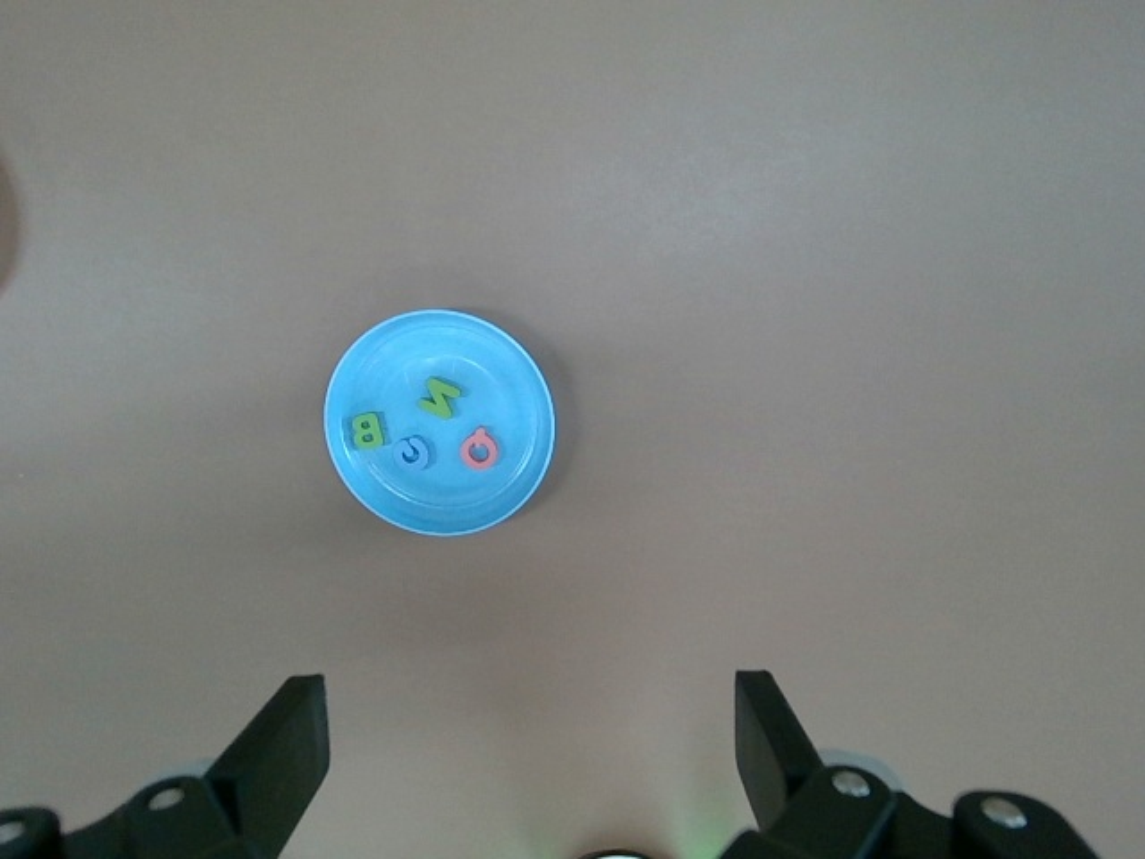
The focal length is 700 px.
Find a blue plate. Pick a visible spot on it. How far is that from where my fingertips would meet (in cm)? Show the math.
Where the fingertips would meet: pixel (531, 684), depth ≈ 16.4 cm
Blue plate: pixel (387, 485), depth ≈ 62.3 cm
Ahead = object depth - fingertip depth = 62.3 - 16.4 = 45.9 cm
Right of the fingertips ≈ -15.9 cm
Down from the fingertips ≈ -1.2 cm
Distance = √(ahead² + right² + down²) = √(45.9² + (-15.9)² + (-1.2)²) = 48.6 cm
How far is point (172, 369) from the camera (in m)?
0.616
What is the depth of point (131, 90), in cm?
56.5
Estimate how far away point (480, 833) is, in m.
0.719
